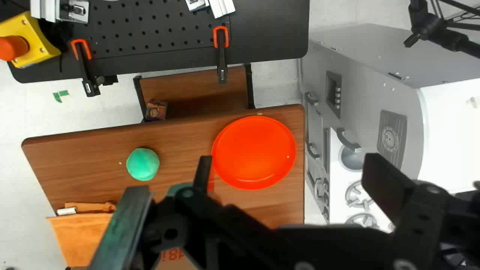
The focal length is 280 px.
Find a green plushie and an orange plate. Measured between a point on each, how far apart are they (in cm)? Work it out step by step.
Green plushie: pixel (144, 160), depth ≈ 53.9 cm
Orange plate: pixel (254, 150), depth ≈ 60.8 cm
Offset across the image ≈ 21.9 cm
Depth offset = 60.8 - 53.9 = 6.9 cm
Straight-line distance = sqrt(offset across the image^2 + depth offset^2) = sqrt(21.9^2 + 6.9^2) = 23.0 cm
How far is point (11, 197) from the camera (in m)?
1.523
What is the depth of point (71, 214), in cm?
64.4
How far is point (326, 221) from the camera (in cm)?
115.6
